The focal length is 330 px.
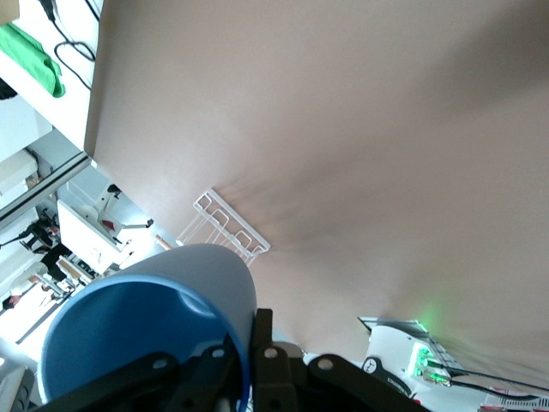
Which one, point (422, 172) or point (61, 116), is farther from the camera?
point (61, 116)

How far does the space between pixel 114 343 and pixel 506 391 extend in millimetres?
956

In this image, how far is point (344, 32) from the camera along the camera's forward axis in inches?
16.00

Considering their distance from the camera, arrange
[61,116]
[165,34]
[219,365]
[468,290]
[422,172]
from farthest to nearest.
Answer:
1. [61,116]
2. [468,290]
3. [165,34]
4. [422,172]
5. [219,365]

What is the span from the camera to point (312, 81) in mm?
479

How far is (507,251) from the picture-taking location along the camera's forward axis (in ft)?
1.658

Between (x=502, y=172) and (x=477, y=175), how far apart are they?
0.093 feet

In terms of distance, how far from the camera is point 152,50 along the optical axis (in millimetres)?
613

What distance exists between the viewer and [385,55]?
1.309ft

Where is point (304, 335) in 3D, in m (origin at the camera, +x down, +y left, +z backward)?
(0.494, -0.109, -1.279)

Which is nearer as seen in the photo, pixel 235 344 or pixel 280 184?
pixel 235 344

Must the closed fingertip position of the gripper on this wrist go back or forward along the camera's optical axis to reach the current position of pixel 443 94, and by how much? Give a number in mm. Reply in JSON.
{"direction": "forward", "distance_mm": 232}

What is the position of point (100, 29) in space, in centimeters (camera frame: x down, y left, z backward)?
(-35.1, 34.8, -65.0)

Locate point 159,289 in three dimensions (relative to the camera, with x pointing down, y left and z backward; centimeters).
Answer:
(4.7, 6.6, -18.8)

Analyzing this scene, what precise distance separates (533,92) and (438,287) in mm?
415

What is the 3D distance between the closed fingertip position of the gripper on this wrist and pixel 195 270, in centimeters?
5.1

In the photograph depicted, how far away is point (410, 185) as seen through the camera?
51.6cm

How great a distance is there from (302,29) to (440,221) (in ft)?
1.173

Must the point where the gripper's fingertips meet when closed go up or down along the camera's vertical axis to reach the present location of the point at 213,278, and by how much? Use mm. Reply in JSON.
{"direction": "up", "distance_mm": 31}

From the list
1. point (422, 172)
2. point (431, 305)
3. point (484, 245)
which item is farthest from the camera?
point (431, 305)

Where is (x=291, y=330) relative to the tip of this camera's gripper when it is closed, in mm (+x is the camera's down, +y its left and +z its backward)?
(431, -69, -1163)

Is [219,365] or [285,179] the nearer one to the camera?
[219,365]

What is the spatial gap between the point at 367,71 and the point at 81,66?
0.705 meters

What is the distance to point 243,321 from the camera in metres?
0.129

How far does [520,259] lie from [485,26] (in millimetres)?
354

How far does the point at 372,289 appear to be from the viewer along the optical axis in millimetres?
786

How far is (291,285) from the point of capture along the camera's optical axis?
1.021 metres
